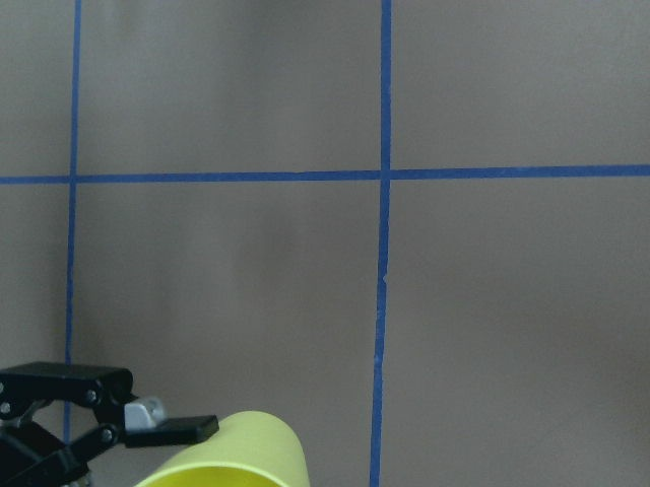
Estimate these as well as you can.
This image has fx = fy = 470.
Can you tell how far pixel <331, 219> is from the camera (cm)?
Maybe 48.0 centimetres.
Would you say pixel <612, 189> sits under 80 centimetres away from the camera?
yep
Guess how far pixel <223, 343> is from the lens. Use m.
It's 0.519 metres away.
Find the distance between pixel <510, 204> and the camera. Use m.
Maybe 0.426 metres.
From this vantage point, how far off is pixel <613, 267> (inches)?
The depth is 15.8 inches.
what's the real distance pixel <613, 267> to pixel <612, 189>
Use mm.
Roughly 67 millimetres in a straight line.
